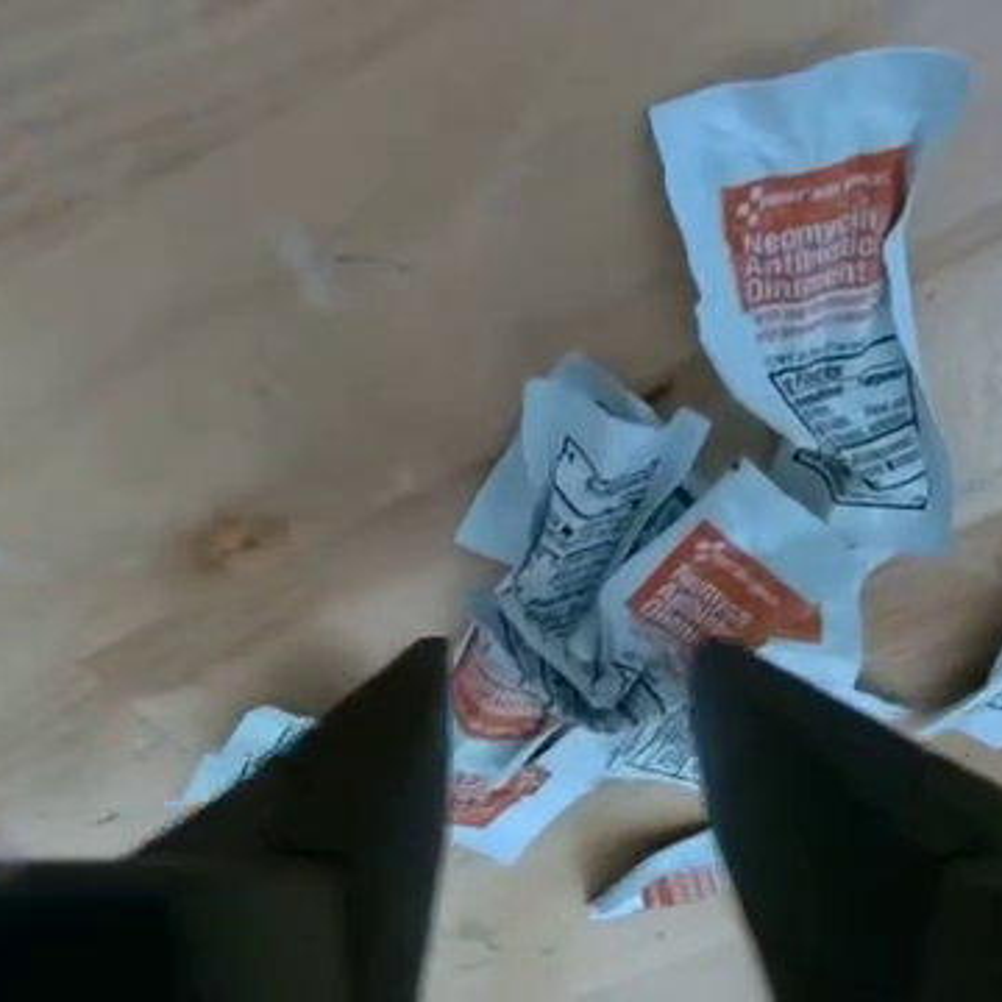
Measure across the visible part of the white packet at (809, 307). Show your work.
Real span ≈ 5.1 cm
Edges: (809, 68), (809, 507)
Apparent span = 507 - 68 = 439 px
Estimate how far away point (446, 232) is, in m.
0.091
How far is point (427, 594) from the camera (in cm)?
12.1
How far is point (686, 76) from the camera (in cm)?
8.5
